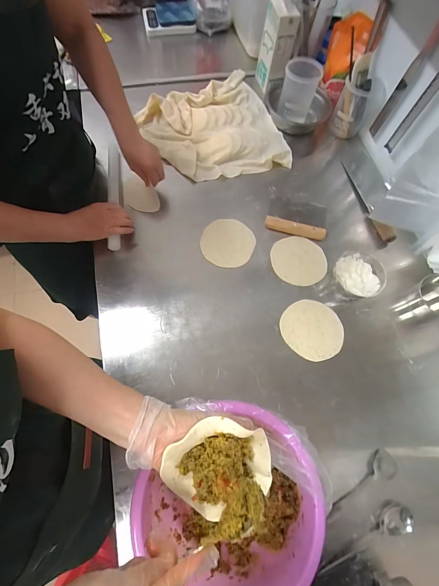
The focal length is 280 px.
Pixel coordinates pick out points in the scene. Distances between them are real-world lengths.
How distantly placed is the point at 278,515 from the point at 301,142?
3.017 ft

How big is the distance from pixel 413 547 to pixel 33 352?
0.804m

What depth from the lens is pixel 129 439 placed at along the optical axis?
0.318 m

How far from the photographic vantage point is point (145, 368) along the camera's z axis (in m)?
0.565

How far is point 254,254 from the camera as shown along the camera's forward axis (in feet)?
2.206

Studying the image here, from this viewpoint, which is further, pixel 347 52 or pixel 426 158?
pixel 347 52

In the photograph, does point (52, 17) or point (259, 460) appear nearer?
point (259, 460)

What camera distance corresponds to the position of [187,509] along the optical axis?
0.484 metres

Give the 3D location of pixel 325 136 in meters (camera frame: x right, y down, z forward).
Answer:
(0.328, -0.484, 0.863)

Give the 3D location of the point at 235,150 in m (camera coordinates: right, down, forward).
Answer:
(0.043, -0.393, 0.771)

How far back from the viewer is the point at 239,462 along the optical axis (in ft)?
1.065

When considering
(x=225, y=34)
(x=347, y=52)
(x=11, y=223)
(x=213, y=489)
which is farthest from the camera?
(x=225, y=34)

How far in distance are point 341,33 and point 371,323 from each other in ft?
2.553

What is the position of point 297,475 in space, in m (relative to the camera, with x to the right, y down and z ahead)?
(0.116, 0.269, 0.414)

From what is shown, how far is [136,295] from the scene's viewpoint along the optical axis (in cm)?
62.7

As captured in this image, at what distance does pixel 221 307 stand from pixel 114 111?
0.516 meters

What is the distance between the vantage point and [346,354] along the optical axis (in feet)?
1.962

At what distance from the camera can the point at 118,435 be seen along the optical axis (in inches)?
12.67

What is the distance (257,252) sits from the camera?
0.675 metres

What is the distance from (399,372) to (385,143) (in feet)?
1.967

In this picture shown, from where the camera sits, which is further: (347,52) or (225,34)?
(225,34)

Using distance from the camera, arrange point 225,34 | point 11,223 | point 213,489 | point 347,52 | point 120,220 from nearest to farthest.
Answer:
point 213,489 < point 11,223 < point 120,220 < point 347,52 < point 225,34

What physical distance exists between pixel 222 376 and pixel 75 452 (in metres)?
0.277
